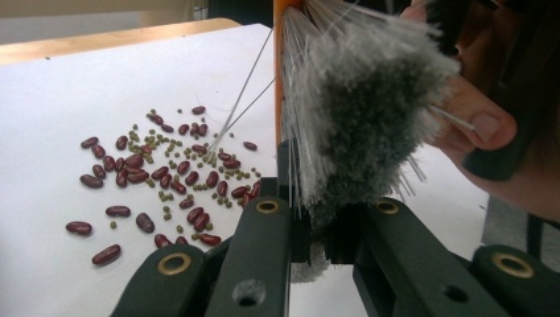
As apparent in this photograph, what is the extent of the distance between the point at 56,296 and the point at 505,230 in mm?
363

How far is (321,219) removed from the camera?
0.079 meters

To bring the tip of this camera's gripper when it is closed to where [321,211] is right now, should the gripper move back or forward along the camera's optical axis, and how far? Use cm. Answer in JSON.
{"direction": "back", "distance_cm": 3.4}

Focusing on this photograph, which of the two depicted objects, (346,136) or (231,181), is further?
(231,181)

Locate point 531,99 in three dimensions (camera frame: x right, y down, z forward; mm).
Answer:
(104, -24, 118)

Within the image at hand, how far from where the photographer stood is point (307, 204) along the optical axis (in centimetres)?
7.8

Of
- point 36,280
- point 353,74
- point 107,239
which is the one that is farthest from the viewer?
point 107,239

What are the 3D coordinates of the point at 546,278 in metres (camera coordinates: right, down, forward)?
(0.051, 0.023, 0.055)

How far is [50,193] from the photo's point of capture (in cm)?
21.0

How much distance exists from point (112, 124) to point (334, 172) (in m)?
0.280

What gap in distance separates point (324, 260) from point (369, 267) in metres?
0.019

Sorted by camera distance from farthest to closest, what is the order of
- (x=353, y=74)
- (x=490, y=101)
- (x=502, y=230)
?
(x=502, y=230), (x=490, y=101), (x=353, y=74)

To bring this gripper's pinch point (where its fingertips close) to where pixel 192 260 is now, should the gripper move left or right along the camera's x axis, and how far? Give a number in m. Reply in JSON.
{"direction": "left", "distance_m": 0.028}

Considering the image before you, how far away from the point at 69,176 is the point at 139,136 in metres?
0.069

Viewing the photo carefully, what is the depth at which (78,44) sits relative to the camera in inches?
16.86

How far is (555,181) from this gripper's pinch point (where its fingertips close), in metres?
0.116

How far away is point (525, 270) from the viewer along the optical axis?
57 mm

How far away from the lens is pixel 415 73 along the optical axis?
0.177ft

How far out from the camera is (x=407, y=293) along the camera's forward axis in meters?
0.053

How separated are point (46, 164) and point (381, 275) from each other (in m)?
0.267

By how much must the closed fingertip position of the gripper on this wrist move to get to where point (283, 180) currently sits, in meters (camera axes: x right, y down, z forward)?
(-0.009, 0.004, -0.026)

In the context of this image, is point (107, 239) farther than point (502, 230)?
No

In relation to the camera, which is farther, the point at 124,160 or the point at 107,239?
the point at 124,160

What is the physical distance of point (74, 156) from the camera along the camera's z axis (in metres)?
0.242

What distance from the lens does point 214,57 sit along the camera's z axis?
1.459ft

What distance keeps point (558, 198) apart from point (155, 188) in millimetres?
252

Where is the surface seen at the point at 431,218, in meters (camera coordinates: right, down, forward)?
(0.143, 0.057, 0.270)
